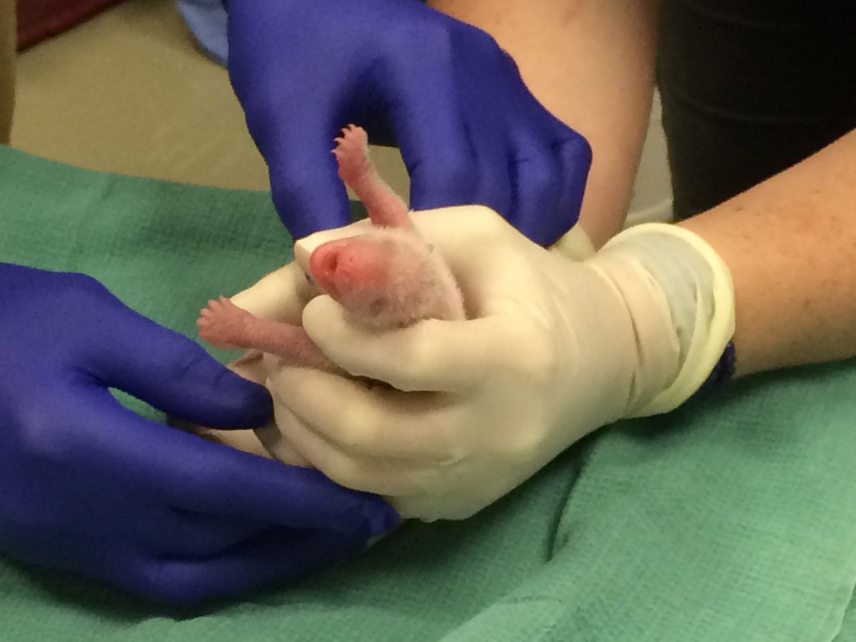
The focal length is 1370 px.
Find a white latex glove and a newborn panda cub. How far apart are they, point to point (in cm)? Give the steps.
White latex glove: pixel (503, 360), depth: about 42.4 cm
Newborn panda cub: pixel (351, 279), depth: about 38.2 cm
Offset across the image: about 5.1 cm
Depth offset = 42.4 - 38.2 = 4.2 cm
Straight-line distance = sqrt(offset across the image^2 + depth offset^2) = sqrt(5.1^2 + 4.2^2) = 6.6 cm
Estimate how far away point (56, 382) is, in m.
0.46
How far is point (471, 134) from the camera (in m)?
0.51
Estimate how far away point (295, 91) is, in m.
0.52
